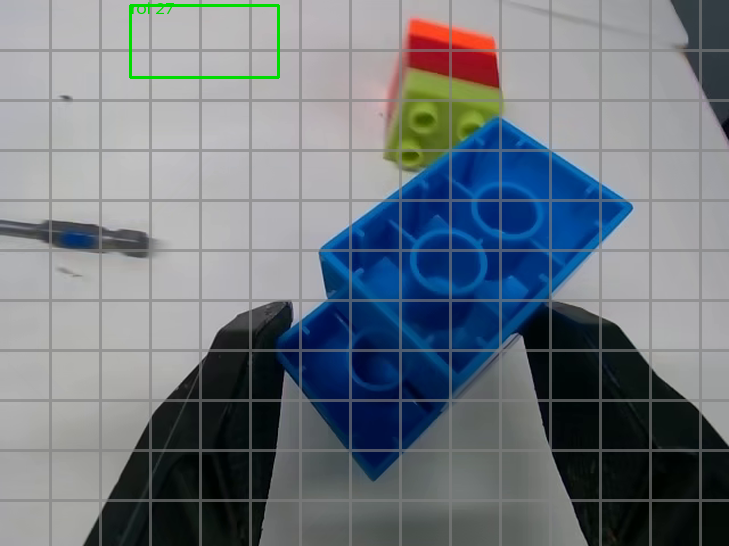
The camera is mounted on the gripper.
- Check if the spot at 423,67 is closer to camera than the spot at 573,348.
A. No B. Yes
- A.
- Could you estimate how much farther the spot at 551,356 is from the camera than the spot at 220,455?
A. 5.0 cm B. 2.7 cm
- B.
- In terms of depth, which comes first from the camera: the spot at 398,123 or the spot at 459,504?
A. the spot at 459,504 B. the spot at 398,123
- A.
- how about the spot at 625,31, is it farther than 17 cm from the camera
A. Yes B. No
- A.
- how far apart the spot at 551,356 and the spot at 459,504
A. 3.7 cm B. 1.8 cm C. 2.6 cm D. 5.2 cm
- A.
